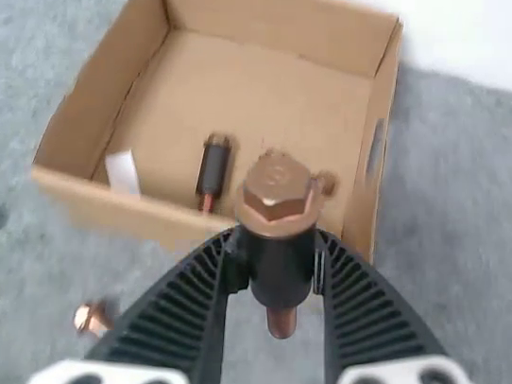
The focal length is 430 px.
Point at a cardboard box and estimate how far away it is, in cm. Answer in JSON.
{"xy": [267, 63], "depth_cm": 36.4}
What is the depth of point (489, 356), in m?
0.28
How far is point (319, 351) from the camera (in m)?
0.27
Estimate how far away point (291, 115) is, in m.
0.35
